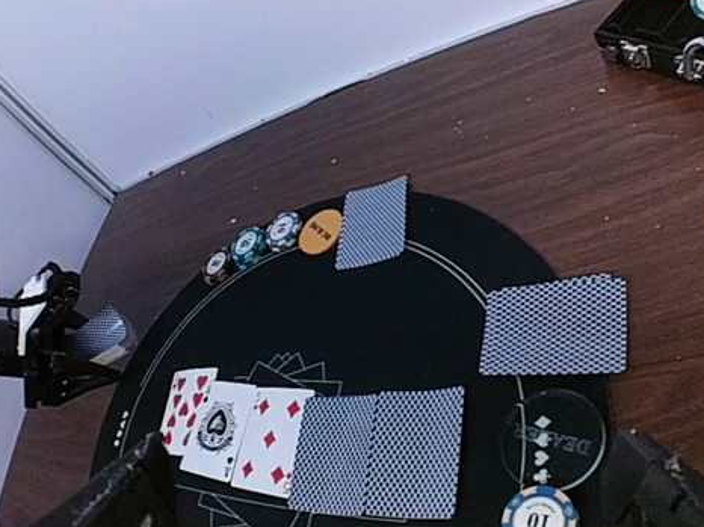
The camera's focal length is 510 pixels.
Along the direction of approach, how far does the card at (266,453) lie ahead of the tips, in centimeters? Use a full sentence. The forward offset of the card at (266,453) from the gripper's fingertips along the approach axis is 17.4 cm.
Is the card at (266,453) leftward or rightward of the gripper? Use a full sentence. The side of the gripper that the card at (266,453) is on is the left.
